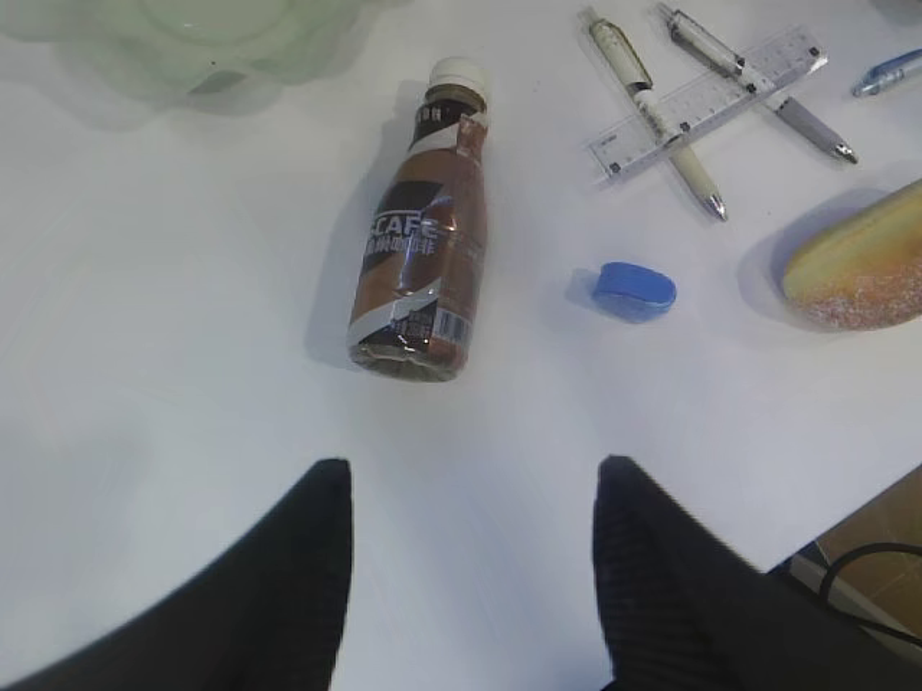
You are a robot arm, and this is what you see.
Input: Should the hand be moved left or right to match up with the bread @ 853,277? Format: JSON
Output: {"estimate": "right"}
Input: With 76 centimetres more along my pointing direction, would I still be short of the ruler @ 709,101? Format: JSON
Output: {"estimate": false}
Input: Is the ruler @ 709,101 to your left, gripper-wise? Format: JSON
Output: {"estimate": false}
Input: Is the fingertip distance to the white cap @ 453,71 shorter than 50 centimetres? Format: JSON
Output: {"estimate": true}
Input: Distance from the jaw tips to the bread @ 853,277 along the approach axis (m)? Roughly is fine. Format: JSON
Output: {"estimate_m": 0.24}
